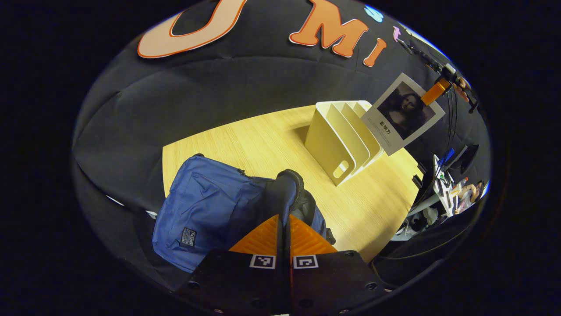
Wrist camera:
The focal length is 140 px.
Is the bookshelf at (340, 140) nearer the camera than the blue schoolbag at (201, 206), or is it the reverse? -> the blue schoolbag
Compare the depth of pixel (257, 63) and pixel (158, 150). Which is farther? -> pixel (158, 150)
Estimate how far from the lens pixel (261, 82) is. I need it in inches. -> ~17.9 inches
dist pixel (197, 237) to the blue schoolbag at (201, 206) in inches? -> ~3.5 inches
